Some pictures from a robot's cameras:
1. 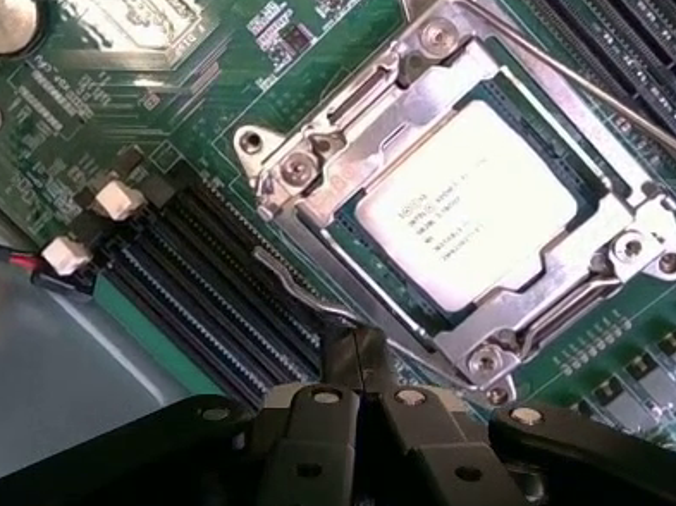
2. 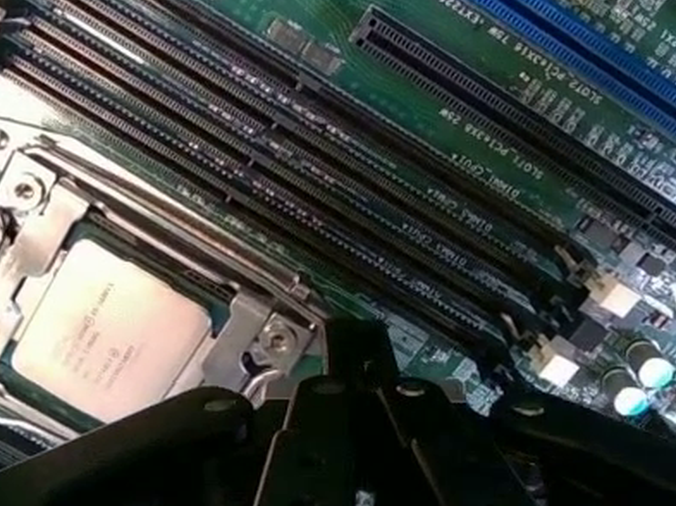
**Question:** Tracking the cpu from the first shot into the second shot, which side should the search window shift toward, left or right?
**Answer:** left

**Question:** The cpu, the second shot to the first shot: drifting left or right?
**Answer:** right

